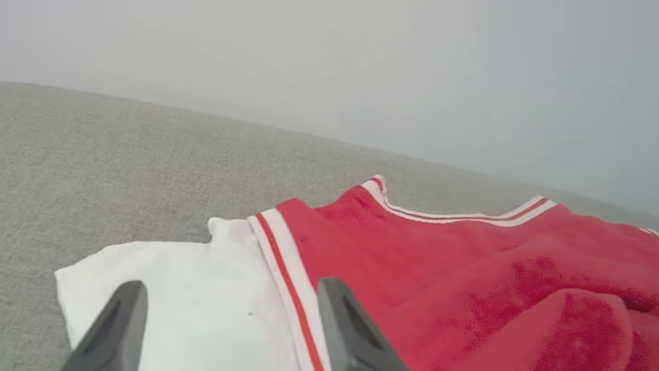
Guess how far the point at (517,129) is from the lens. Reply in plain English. Along the camera's viewing axis, the point at (517,129) is 61.8 centimeters out.
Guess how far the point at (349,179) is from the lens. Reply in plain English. Along the camera's viewing axis, the point at (349,179) is 32.8 centimeters out.
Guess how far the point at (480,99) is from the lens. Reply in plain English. Along the camera's viewing axis, the point at (480,99) is 59.4 centimeters out.
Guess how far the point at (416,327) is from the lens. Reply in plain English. Along the camera's viewing axis, the point at (416,327) is 17.8 centimeters out.
